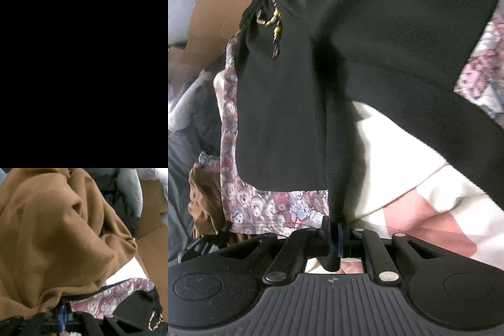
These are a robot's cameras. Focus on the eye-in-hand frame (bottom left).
How far away does the crumpled brown garment at column 42, row 231 sit from the point where this was shot, in millimetres? Just the number.
=> 109
how far is it the cardboard box at column 165, row 257 to the bear-print garment at column 99, row 300
Answer in millimetres. Just the number.
=> 585
Need depth of the cardboard box at column 165, row 257 from the camera. Answer in millimetres. Just the number.
=> 647
Estimate the real-world distance between the crumpled brown garment at column 42, row 231 and point column 42, row 316. Answer in millimetres. Just the number.
=> 66
Depth of the bear-print garment at column 99, row 300 from the viewer, in millimetres? Just the number.
=> 225
how far is point column 85, row 316 from point column 134, row 177 in real life
Answer in millimetres. Just the number.
=> 495
What is the distance between the camera and point column 1, row 311, in millimetres? Just the number.
=> 102
Please report the distance between the lens and point column 134, row 177. Answer in millimetres. Just the number.
=> 428
